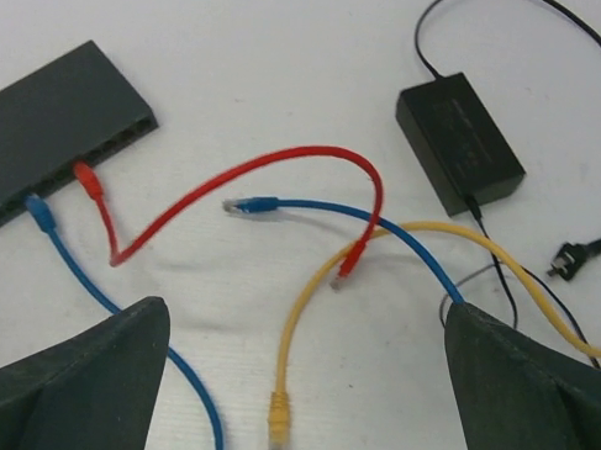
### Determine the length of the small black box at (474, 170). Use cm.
10.9 cm

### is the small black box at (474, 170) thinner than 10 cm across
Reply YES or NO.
YES

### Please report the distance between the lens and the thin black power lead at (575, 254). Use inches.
15.3 in

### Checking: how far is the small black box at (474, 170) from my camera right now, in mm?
400 mm

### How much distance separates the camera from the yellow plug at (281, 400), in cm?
36.1 cm

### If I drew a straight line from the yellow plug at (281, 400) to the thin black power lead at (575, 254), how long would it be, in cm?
23.5 cm

